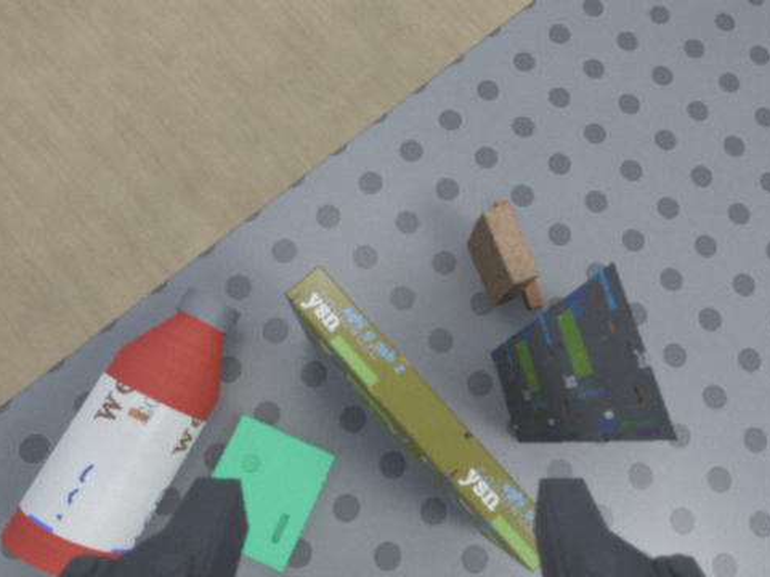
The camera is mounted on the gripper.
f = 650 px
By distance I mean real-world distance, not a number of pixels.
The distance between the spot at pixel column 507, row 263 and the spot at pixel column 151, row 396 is 18.2 cm.
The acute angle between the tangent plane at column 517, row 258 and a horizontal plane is 0°.
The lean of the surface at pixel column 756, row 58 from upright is 90°.
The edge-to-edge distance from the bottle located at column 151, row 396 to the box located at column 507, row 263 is 13.4 cm.
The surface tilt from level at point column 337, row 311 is 0°.
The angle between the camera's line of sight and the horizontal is 76°.
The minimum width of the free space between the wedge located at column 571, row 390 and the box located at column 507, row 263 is 2.5 cm.
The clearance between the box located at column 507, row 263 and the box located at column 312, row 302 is 7.4 cm.
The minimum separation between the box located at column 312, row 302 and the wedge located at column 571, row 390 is 3.0 cm.
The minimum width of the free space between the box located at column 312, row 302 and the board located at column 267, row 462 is 3.0 cm.
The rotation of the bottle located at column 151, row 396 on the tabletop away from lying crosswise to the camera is 63°.
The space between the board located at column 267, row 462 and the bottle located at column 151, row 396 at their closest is 1.6 cm.
